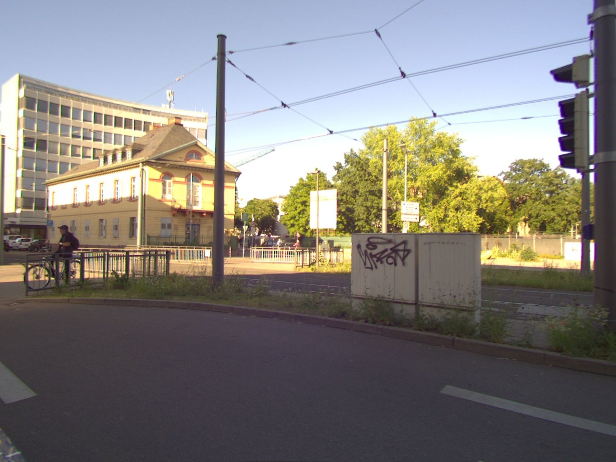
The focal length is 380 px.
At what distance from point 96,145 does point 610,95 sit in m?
77.3

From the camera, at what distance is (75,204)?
4673 centimetres

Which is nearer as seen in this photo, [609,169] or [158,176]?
[609,169]

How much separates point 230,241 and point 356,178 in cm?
3594

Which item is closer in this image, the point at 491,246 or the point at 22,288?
the point at 22,288

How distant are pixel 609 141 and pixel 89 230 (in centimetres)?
4889

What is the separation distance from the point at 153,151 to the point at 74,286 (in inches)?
1270

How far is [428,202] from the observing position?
208ft

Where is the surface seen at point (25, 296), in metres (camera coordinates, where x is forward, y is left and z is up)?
(7.77, 5.95, -1.34)

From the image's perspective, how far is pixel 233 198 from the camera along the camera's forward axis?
139 feet

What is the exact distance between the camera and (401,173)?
61.3 meters

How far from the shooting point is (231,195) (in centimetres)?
4211

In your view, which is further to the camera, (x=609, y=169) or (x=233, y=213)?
(x=233, y=213)

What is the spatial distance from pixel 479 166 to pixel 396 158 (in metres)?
12.5

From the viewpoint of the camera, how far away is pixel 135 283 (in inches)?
362

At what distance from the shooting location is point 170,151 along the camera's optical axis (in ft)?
124

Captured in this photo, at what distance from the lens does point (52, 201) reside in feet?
168

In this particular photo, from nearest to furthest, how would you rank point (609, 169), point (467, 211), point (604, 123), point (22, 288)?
point (609, 169) → point (604, 123) → point (22, 288) → point (467, 211)

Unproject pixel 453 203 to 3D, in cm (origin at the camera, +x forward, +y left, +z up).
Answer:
(6055, -2230, 414)

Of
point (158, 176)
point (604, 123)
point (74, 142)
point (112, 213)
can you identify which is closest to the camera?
point (604, 123)

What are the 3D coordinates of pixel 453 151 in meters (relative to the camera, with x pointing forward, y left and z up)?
(62.90, -23.22, 12.43)

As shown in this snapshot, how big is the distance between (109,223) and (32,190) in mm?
31328

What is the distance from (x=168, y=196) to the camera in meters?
37.9
